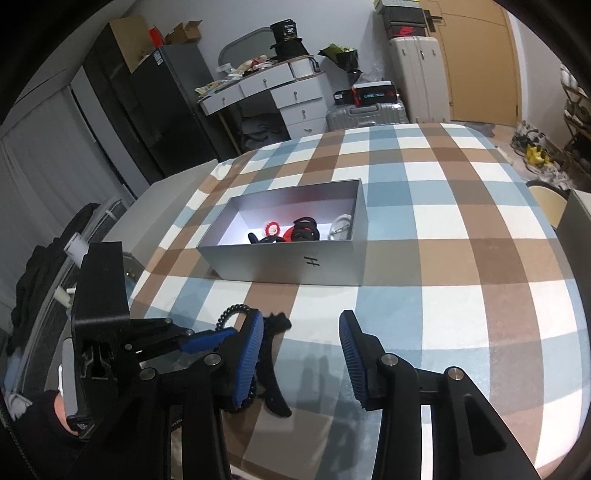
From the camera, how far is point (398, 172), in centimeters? Looks like 32.7 cm.
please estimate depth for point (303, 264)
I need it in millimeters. Approximately 214 mm.
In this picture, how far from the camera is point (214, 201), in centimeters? Point (214, 201) sits about 47.3 cm away.
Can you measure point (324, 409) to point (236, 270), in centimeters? They're about 17.7 cm apart.
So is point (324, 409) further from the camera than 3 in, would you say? yes
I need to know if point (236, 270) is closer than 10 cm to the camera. no
